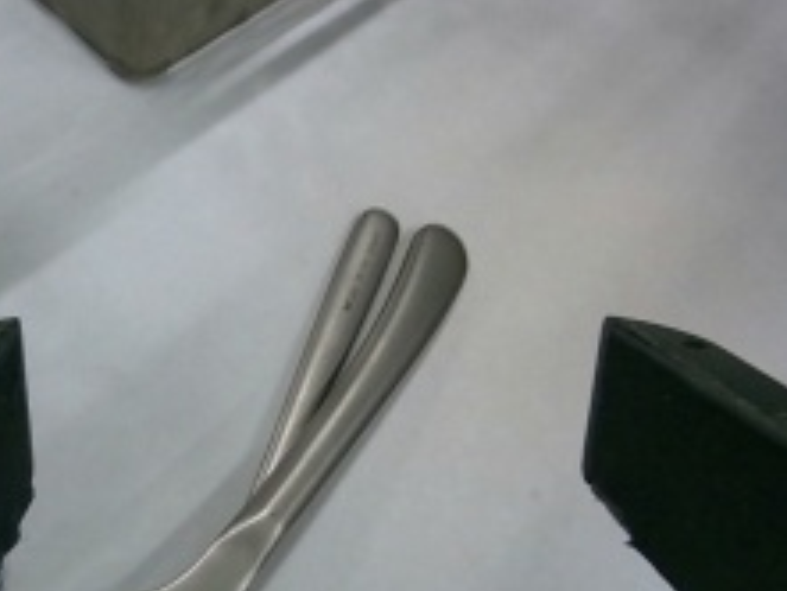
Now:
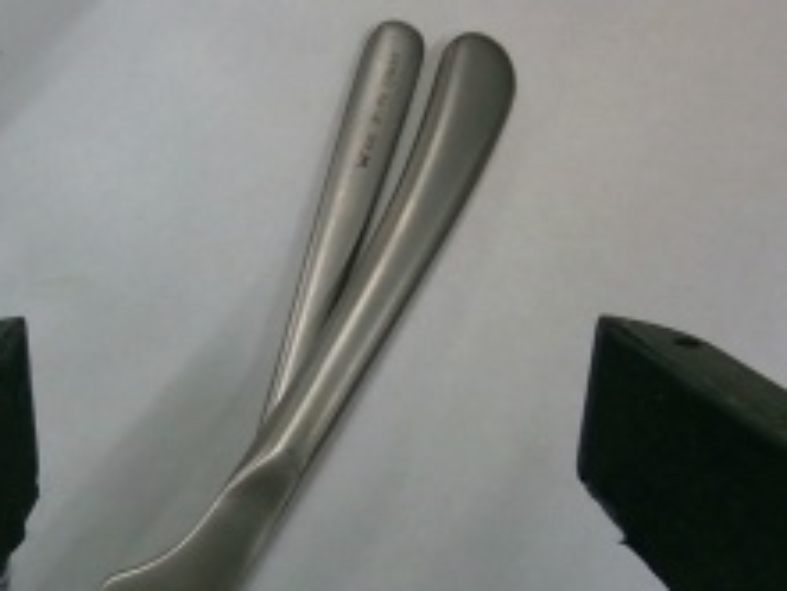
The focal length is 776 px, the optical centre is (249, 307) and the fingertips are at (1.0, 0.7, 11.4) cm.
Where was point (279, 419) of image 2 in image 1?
[266, 490]
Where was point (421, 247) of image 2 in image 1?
[389, 374]
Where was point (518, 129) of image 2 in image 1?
[468, 301]
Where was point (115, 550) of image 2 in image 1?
[118, 586]
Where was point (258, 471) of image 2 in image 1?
[247, 528]
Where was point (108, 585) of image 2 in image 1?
out of view
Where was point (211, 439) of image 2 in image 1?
[206, 511]
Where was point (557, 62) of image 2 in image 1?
[501, 255]
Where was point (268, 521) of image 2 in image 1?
[251, 572]
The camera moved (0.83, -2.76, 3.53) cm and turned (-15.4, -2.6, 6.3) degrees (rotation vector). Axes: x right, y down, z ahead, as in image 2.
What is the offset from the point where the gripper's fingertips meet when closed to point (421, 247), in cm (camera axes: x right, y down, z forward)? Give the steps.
In image 1: (389, 374)
Lens distortion: small
Without the rotation = (389, 374) rotated by (15.4, 2.6, -6.3) degrees = (423, 145)
Disparity in y = 145 - 247 = -102 px
Pixels from centre = 145 - 307 = -162 px
Depth = (focal length * move down - pixels from centre * move ahead) / disparity = (776 * (-2.76) - (-162) * 3.53) / (-102) = (-2141.76 - (-571.86)) / (-102) = -1569.9 / (-102) = 15.4 cm
Right of the camera = (x - centre x) * depth / focal length = (421 - 249) * 15.4 / 776 = 3.4 cm
Down from the camera = (y - centre y) * depth / focal length = (247 - 307) * 15.4 / 776 = -1.2 cm
Offset = (right, down, depth) - fingertips = (3.4, -1.2, 15.4) - (1.0, 0.7, 11.4) = (2.4, -1.9, 4.0) cm
Would closing now pinch that exact spot? no
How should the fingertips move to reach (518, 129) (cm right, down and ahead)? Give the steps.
In image 1: (468, 301)
Lens distortion: small
Without the rotation = (468, 301) rotated by (15.4, 2.6, -6.3) degrees = (503, 57)
Disparity in y = 57 - 129 = -72 px
Pixels from centre = 57 - 307 = -250 px
Depth = (focal length * move down - pixels from centre * move ahead) / disparity = (776 * (-2.76) - (-250) * 3.53) / (-72) = (-2141.76 - (-882.5)) / (-72) = -1259.26 / (-72) = 17.5 cm
Right of the camera = (x - centre x) * depth / focal length = (518 - 249) * 17.5 / 776 = 6.1 cm
Down from the camera = (y - centre y) * depth / focal length = (129 - 307) * 17.5 / 776 = -4.0 cm
Offset = (right, down, depth) - fingertips = (6.1, -4.0, 17.5) - (1.0, 0.7, 11.4) = (5.1, -4.7, 6.1) cm
Would closing now pinch that exact spot? no
